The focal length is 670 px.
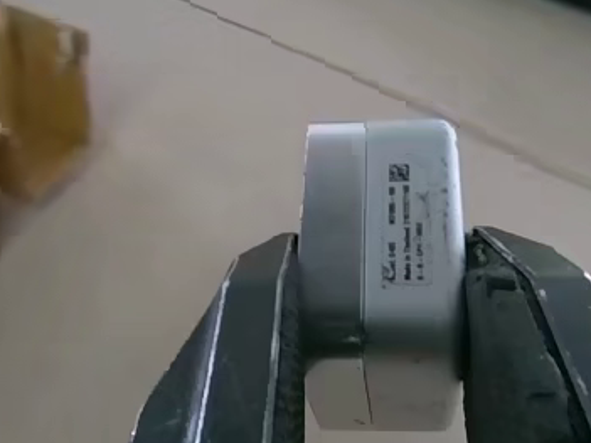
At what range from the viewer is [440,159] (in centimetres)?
9.4

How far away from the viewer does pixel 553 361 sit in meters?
0.063

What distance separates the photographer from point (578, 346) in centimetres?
6.4

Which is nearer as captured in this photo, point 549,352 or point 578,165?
point 549,352

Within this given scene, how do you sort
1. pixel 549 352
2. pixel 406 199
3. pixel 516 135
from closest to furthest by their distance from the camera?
pixel 549 352 → pixel 406 199 → pixel 516 135

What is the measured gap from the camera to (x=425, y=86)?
24.3 cm

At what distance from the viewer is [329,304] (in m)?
0.085

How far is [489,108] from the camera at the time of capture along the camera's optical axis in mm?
238

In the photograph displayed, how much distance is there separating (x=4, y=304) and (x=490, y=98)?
0.174 m

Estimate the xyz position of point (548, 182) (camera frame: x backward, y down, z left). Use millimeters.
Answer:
(-216, -13, -82)

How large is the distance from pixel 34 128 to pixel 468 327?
15.2 centimetres

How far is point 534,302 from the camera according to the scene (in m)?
0.071

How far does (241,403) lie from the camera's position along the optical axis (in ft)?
0.206

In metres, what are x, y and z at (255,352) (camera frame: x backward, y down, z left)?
(-0.067, 0.013, 0.004)

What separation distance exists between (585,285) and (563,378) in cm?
1.5

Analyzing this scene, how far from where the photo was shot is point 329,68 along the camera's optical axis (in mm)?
245

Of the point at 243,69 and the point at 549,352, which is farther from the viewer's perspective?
the point at 243,69

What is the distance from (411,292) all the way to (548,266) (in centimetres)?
1.7

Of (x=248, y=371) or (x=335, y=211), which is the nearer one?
(x=248, y=371)

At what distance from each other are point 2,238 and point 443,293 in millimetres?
140

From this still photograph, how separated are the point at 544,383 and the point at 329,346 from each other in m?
0.030

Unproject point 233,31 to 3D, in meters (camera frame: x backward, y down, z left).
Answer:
(-0.254, -0.073, 0.024)

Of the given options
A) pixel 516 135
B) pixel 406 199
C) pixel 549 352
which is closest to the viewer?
pixel 549 352
